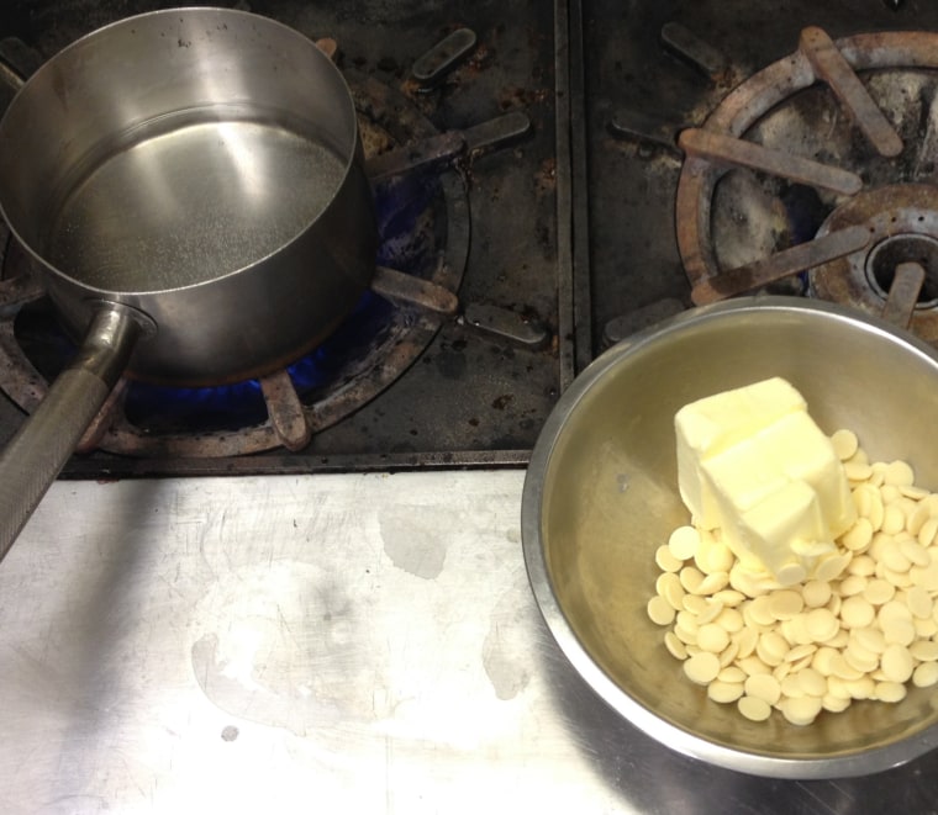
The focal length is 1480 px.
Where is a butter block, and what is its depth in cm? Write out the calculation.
Location: (764, 479)
Edges: (710, 397), (818, 562)
Apparent span = √((818 − 710)² + (562 − 397)²) = 197 px
True span ≈ 9.5 cm
Depth = focal length × true span ÷ apparent span = 1480 × 9.5 ÷ 197 = 71.4 cm
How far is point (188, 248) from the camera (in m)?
0.870
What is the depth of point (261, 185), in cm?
89.7
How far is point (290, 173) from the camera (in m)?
0.901
